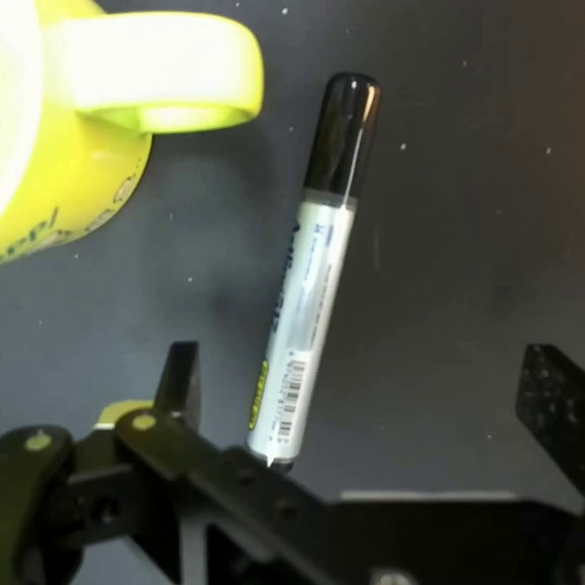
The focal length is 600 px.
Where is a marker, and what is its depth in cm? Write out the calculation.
Position in the image: (344, 132)
Edge pixels: (285, 263), (339, 276)
Size in pixels = √((339 - 285)² + (276 - 263)²) = 56 px
Physical size ≈ 1.7 cm
Depth = focal length × physical size / size in pixels = 600 × 1.7 / 56 = 18.2 cm
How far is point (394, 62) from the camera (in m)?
0.189
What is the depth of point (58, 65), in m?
0.109
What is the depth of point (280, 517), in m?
0.083
